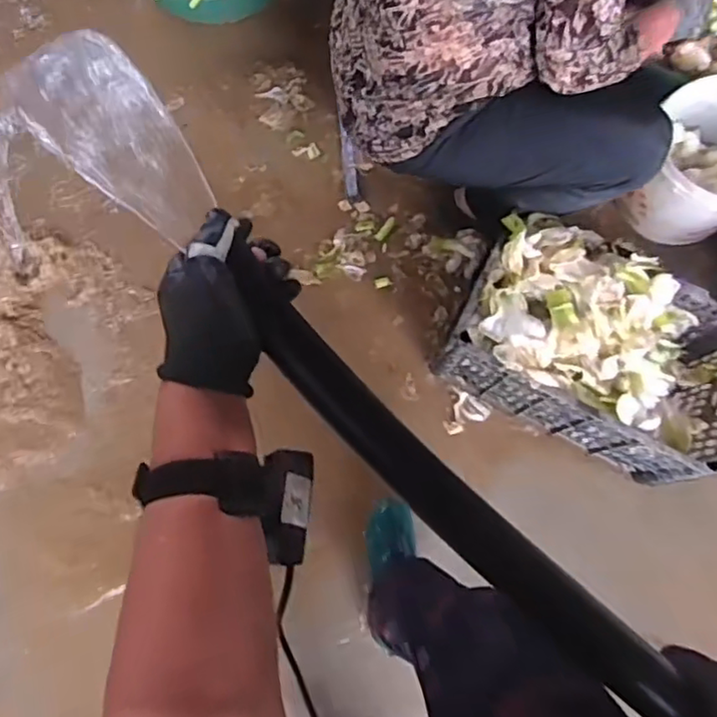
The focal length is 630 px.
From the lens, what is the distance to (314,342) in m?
0.450

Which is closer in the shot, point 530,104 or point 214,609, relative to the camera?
point 214,609

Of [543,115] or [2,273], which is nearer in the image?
[543,115]

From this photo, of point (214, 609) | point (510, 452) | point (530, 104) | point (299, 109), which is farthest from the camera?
point (299, 109)

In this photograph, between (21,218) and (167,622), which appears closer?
(167,622)

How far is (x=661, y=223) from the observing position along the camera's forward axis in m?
1.362

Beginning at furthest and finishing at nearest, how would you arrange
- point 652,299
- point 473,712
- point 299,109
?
point 299,109 > point 652,299 > point 473,712

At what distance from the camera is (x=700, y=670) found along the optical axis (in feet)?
1.550

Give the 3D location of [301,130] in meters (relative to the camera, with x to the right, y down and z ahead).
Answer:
(-0.137, -0.539, 1.408)

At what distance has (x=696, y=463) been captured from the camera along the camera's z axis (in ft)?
3.646

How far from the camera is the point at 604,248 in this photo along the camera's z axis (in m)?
1.189

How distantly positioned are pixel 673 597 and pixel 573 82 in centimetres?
91.4

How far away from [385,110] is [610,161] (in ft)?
1.203

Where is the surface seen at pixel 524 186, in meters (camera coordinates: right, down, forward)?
(0.280, -0.305, 1.112)

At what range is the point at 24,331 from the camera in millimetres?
1196

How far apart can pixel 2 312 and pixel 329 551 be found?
2.585 feet

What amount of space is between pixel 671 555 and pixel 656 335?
1.349 feet

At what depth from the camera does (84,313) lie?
1.222 meters

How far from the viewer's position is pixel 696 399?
48.97 inches

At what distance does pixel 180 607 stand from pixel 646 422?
0.952 metres

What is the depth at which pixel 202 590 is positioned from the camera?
0.336 m

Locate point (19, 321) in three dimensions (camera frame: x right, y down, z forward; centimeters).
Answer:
(-69.6, -7.6, 119.4)

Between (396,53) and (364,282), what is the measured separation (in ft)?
1.613
